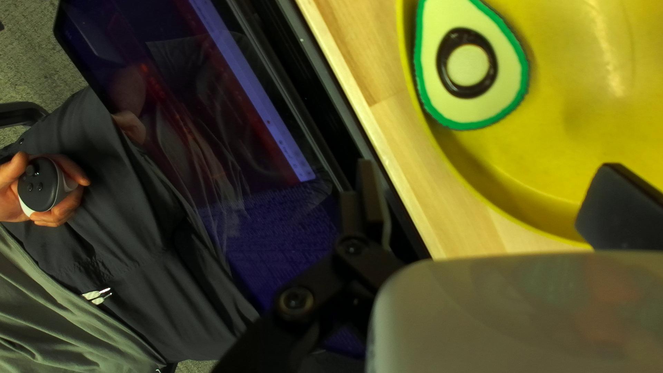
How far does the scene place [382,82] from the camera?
0.200 meters

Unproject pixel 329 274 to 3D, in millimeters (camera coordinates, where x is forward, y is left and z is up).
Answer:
(100, 0, -25)

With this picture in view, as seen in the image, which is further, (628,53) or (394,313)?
(628,53)

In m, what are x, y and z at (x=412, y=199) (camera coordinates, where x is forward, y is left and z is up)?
(0.224, -0.051, -0.010)

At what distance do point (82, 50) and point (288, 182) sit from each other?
0.215 metres

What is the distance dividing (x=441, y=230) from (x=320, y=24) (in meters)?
0.141

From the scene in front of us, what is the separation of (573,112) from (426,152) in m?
0.076

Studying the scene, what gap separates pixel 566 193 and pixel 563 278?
6.34 inches

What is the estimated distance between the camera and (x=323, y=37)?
0.195m

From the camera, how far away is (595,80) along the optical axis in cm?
18.4

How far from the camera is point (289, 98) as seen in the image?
0.188m

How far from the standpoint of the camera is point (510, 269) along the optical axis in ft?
0.245

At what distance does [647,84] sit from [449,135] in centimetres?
9.8

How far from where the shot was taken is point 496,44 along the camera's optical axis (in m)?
0.163

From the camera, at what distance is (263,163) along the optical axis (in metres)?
0.231

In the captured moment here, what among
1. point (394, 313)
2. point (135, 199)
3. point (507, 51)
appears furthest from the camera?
point (135, 199)

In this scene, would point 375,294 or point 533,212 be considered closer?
point 375,294

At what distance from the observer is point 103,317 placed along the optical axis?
53.7 cm

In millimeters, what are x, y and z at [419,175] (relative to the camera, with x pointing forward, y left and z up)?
(217, -54, 5)

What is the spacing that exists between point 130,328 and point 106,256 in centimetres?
12.2

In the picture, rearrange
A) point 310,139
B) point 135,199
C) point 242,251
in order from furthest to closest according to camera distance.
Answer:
point 135,199
point 242,251
point 310,139

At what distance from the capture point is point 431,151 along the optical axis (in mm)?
211

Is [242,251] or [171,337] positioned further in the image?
[171,337]
